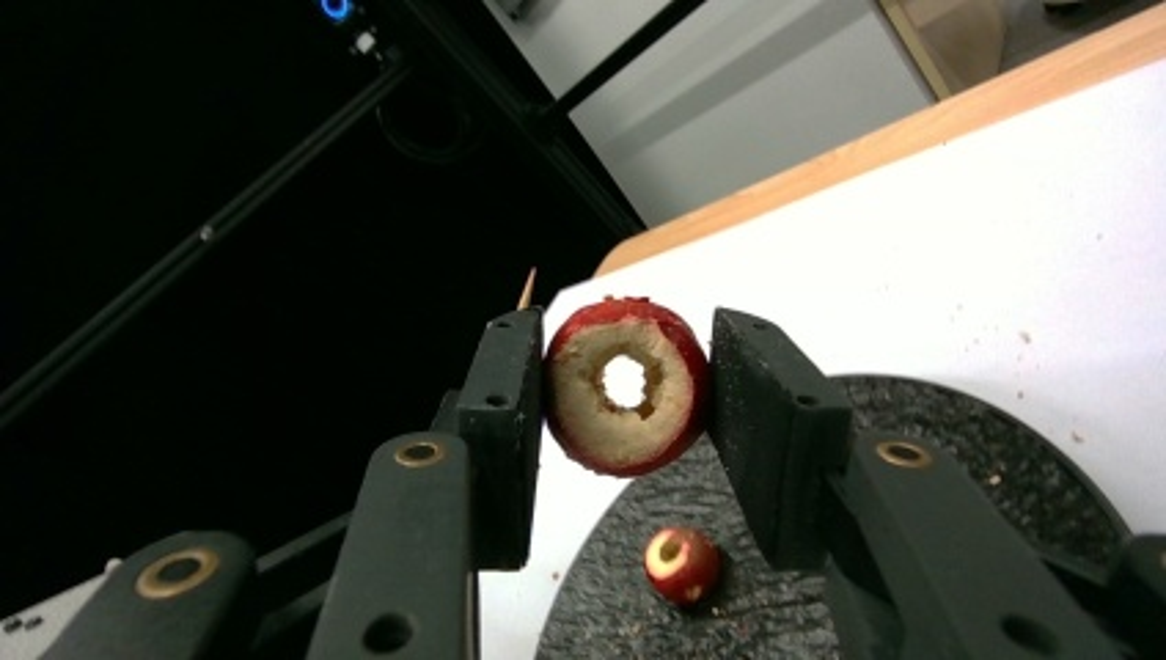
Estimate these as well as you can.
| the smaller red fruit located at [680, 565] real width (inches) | 1.2 |
